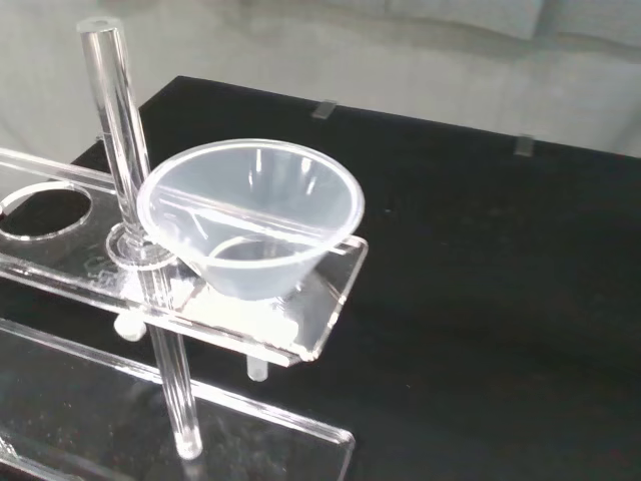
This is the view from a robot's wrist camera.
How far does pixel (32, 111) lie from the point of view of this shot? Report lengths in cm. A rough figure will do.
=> ~137 cm
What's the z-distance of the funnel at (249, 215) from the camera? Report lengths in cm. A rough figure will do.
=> ~29 cm
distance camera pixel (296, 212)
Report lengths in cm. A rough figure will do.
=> ~28 cm
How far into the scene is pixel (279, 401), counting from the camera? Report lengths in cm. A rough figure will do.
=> ~44 cm
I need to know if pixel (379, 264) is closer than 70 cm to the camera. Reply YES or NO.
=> YES
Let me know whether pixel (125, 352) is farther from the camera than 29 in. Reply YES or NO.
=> NO
